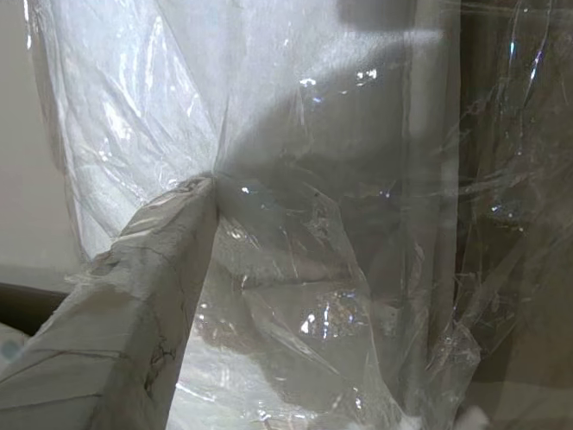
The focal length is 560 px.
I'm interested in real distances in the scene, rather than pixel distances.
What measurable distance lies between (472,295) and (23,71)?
13.9 centimetres

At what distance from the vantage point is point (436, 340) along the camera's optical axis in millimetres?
142

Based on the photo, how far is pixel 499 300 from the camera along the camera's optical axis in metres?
0.135

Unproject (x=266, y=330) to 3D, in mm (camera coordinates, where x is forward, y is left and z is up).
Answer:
(157, 5, -32)

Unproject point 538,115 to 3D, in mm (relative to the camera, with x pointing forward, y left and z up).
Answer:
(111, -53, 21)

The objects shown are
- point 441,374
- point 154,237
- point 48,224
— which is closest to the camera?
point 154,237

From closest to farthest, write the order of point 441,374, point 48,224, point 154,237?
point 154,237 → point 441,374 → point 48,224

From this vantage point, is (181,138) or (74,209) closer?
(181,138)

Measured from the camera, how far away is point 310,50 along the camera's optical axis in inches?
4.45

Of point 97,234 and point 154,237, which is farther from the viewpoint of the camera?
point 97,234

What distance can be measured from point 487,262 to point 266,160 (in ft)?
0.194

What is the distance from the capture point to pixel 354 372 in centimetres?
15.2

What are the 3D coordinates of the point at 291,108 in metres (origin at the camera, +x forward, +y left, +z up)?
(0.125, -0.002, 0.023)

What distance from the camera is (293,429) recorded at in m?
0.171

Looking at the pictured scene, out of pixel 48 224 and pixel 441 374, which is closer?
pixel 441 374

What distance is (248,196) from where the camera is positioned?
0.442 ft

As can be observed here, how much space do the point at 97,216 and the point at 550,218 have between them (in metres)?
0.127

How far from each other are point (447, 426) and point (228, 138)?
10.6cm

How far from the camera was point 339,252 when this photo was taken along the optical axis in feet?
0.430

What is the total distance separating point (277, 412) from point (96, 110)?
100 millimetres

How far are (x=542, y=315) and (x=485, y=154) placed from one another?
0.163 ft

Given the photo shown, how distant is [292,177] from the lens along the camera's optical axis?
133mm

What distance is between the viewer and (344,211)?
12.9cm
